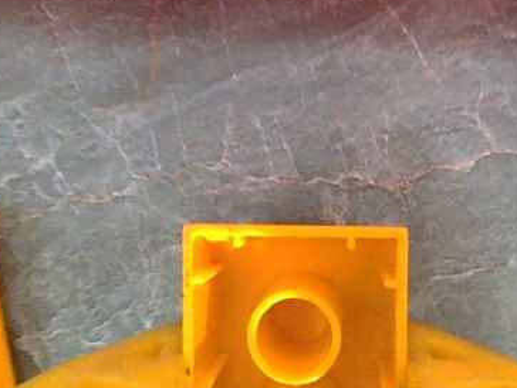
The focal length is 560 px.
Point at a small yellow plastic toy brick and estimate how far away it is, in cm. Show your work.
Position in the image: (294, 309)
Edges: (183, 357), (405, 357)
Size in the image = 405 - 183 = 222 px
Real size ≈ 3.1 cm
Depth = focal length * real size / size in the image = 560 * 3.1 / 222 = 7.8 cm
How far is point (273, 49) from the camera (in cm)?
11.1
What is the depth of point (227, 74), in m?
0.112
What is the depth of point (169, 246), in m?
0.111
